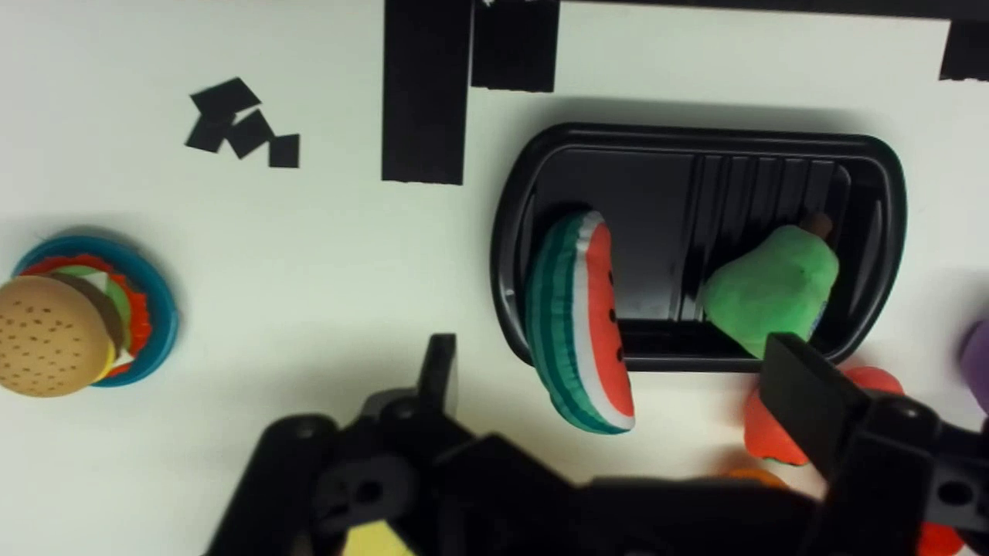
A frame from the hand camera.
If a robot used the toy burger @ x=87, y=306's position as its estimate of where the watermelon plush @ x=572, y=323 is, which way would that estimate be off in the image, left or right?
Left.
Excluding the object nearer the left edge of the view, which one remains, the toy burger @ x=87, y=306 or the watermelon plush @ x=572, y=323?
The watermelon plush.
